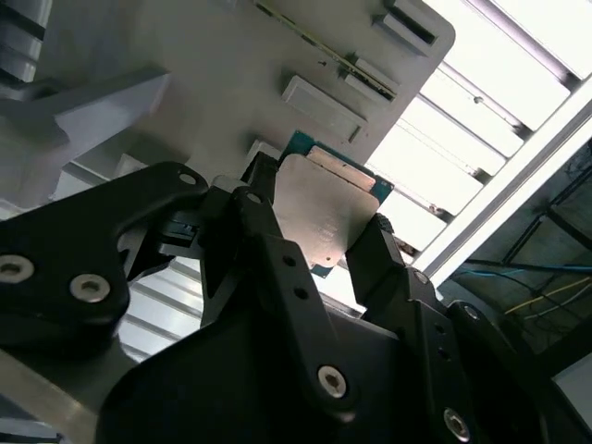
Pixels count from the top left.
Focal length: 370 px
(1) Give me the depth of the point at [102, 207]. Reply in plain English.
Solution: Depth: 3.2 inches.
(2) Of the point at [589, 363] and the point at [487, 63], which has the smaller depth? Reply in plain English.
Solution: The point at [487, 63] is in front.
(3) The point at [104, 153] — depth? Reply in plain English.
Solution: Roughly 10.2 inches from the viewpoint.
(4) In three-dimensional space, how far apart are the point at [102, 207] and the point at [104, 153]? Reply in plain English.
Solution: About 8.1 inches, straight-line.
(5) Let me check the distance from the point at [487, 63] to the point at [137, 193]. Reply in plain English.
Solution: My estimate is 9.4 inches.
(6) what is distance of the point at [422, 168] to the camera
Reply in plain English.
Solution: Its depth is about 10.5 inches.
